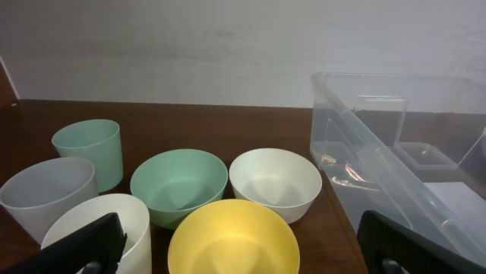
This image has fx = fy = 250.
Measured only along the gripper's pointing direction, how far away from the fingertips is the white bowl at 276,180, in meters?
About 0.241m along the axis.
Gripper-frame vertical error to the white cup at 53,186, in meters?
You'd move 0.097m down.
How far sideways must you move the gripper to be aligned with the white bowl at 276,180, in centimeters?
5.0cm right, roughly.
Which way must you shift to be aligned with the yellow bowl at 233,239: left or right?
I'd say left.
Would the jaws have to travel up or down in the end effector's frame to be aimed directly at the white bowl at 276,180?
It's down.
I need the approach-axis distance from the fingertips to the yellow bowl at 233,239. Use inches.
5.2in.
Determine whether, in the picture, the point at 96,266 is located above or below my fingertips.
In the picture, the point at 96,266 is below the fingertips.
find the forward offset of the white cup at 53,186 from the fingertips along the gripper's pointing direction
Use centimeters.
That'd be 15.1cm.
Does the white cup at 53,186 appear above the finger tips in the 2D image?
Yes.
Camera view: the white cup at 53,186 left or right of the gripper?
Pretty sure it's left.
